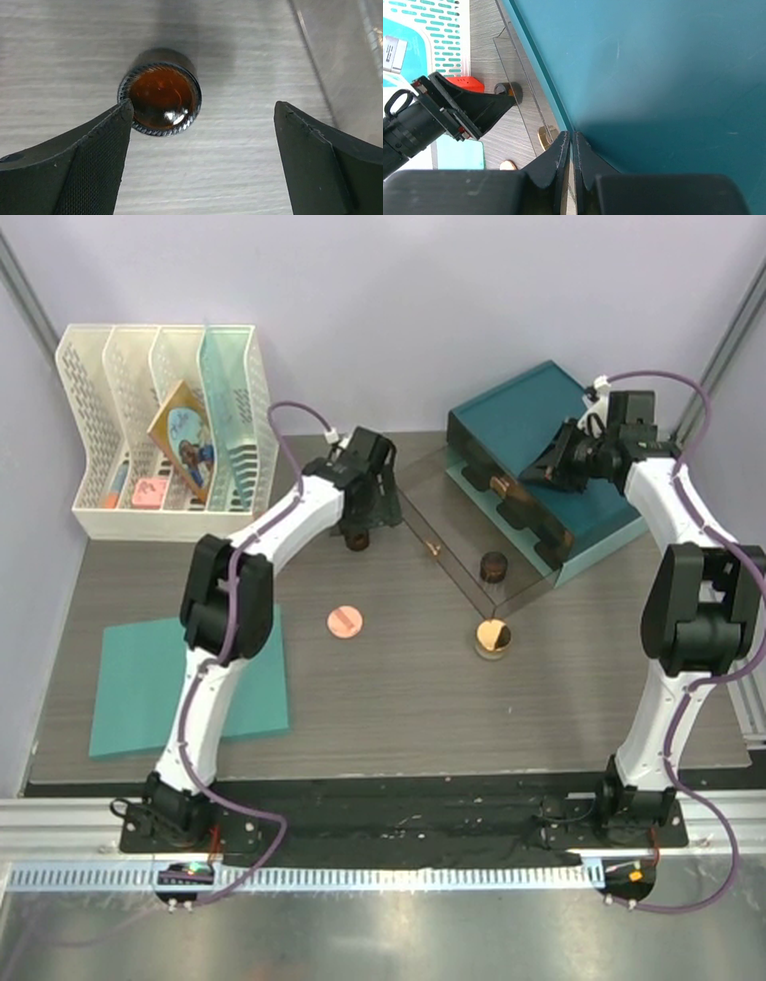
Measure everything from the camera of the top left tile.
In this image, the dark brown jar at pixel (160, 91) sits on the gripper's left.
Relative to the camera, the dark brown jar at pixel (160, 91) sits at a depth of 15.6 cm.
